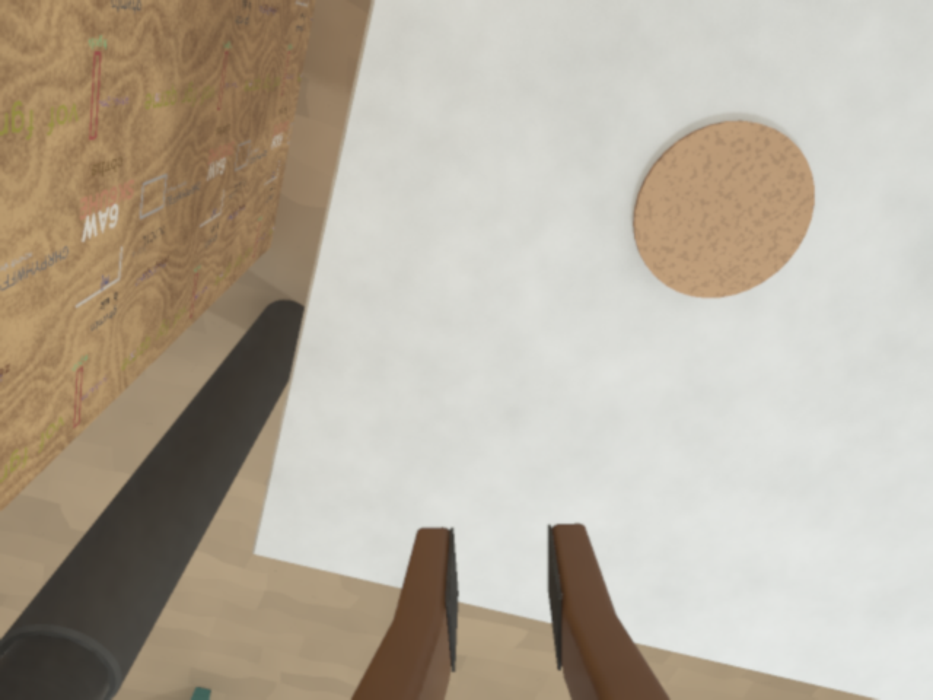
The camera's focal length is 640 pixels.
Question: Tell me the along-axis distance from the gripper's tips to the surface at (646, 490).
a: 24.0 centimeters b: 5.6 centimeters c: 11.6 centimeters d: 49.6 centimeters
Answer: a

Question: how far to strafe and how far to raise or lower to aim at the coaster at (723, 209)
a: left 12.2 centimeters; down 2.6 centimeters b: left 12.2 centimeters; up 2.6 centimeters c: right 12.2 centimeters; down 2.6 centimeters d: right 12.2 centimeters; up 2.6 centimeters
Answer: d

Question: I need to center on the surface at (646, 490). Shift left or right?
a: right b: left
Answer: a

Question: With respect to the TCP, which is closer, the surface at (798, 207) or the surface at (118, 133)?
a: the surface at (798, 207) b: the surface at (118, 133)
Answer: a

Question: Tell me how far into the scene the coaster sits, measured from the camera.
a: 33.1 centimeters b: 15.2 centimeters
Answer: a

